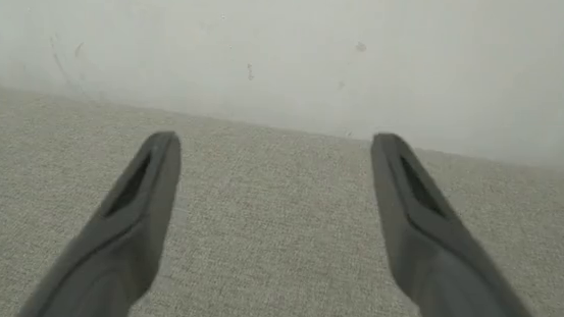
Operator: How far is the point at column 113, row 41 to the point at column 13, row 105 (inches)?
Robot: 6.5
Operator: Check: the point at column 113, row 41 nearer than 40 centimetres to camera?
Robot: nope
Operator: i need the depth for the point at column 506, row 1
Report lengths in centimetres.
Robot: 45.6
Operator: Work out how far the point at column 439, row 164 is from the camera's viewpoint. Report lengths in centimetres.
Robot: 43.6
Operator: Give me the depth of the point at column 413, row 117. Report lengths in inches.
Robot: 22.0
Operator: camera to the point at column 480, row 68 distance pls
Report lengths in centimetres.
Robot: 50.4
